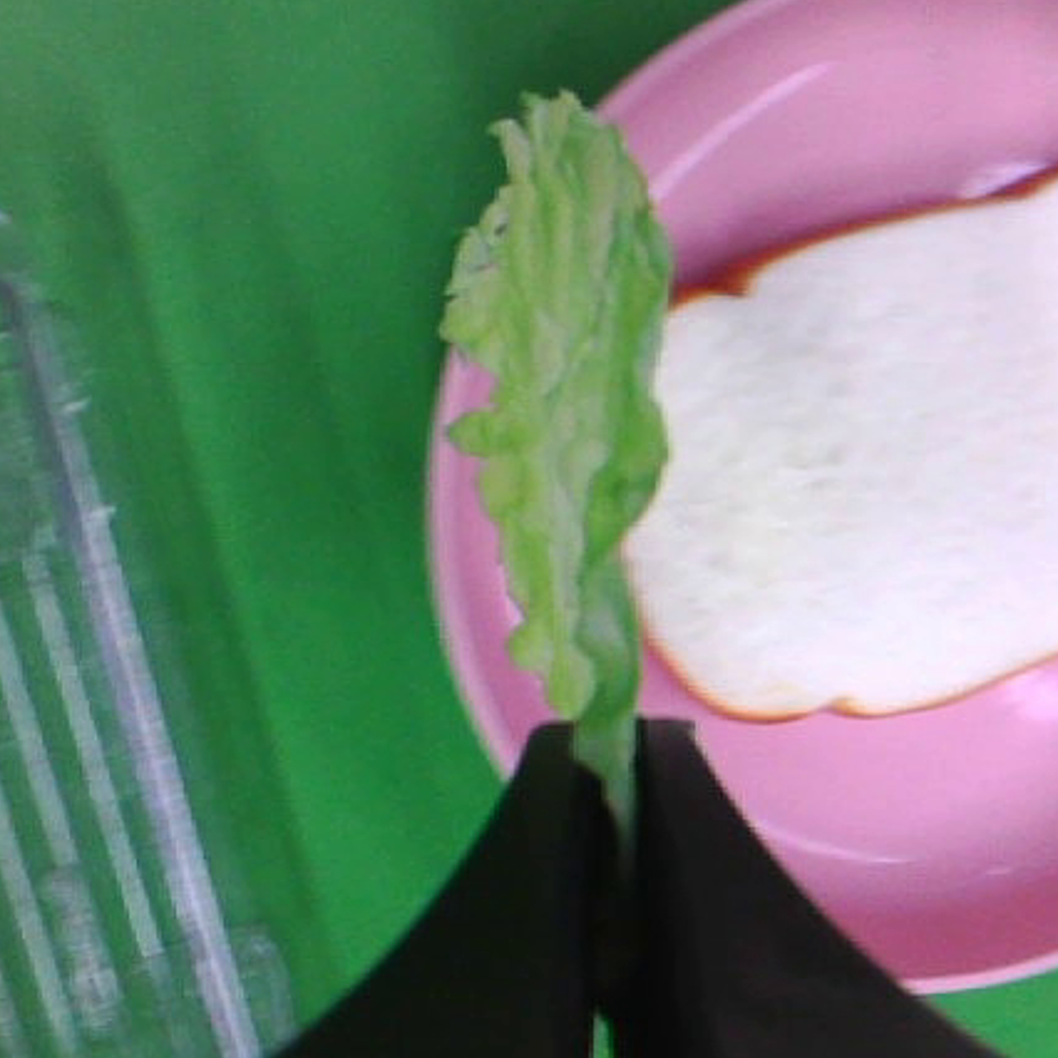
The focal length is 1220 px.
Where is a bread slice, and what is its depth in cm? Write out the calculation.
Location: (947, 473)
Edges: (888, 222), (983, 681)
Span in the image = √((983 − 888)² + (681 − 222)²) = 469 px
True span ≈ 9.6 cm
Distance = focal length × true span / span in the image = 1220 × 9.6 / 469 = 25.0 cm
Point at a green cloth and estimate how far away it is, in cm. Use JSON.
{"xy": [242, 157], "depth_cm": 25.3}
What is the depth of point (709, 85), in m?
0.239
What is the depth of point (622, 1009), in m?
0.107
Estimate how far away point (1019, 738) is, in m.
0.278
